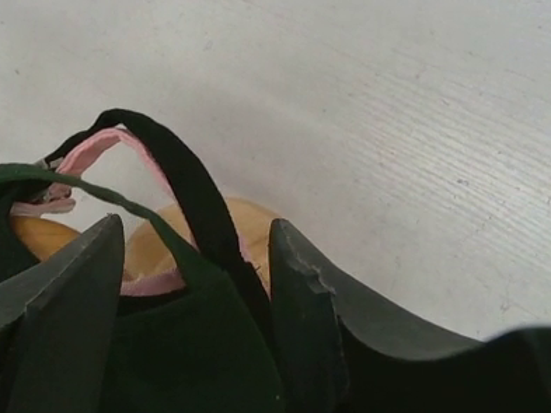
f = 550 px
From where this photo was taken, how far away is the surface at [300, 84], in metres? 0.37 metres
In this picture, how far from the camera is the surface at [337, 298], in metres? 0.09 metres
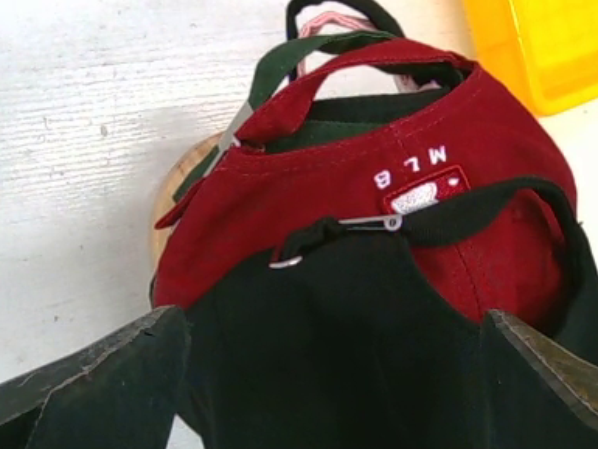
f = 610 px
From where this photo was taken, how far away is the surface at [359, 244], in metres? 0.18 metres
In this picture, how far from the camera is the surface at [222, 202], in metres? 0.21 metres
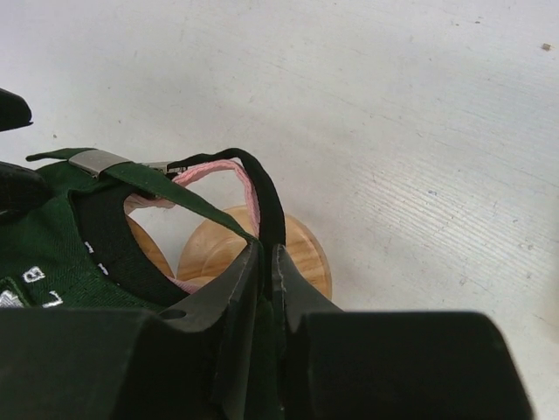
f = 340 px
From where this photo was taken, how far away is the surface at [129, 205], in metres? 0.15 metres
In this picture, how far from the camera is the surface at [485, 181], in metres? 0.28 metres
